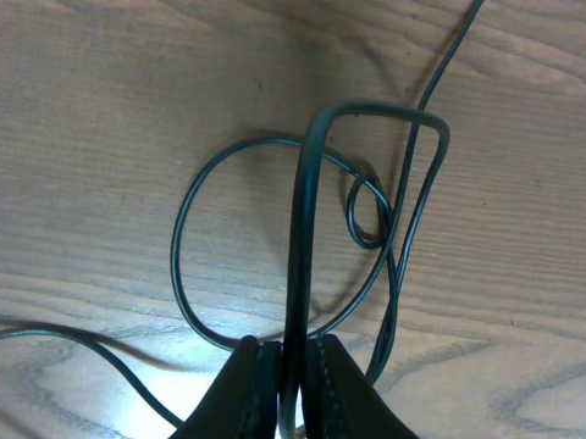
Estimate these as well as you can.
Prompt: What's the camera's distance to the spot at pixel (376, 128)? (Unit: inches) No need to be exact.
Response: 10 inches

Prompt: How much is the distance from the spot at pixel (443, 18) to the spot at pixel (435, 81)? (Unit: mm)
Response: 45 millimeters

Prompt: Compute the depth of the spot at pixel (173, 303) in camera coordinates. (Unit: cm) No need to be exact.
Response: 23 centimeters

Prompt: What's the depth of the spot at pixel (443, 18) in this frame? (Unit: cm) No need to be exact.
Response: 27 centimeters

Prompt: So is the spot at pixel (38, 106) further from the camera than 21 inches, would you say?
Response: no

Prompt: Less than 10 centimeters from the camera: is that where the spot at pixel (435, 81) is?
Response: no

